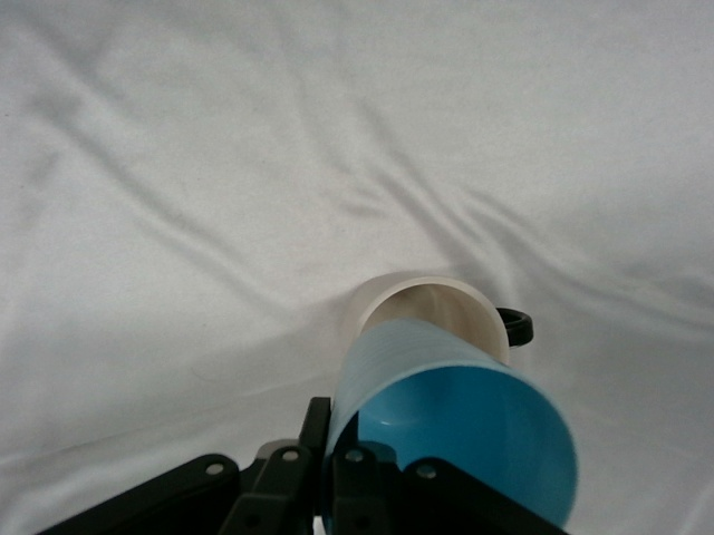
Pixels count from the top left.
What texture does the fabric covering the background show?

The fabric has soft wrinkles and creases running across it.

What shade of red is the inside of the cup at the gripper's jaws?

The inside of that cup is not red; it is blue.

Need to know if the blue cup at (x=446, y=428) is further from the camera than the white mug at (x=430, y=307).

nope

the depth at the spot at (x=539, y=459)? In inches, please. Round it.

6 inches

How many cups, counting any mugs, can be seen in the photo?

Two

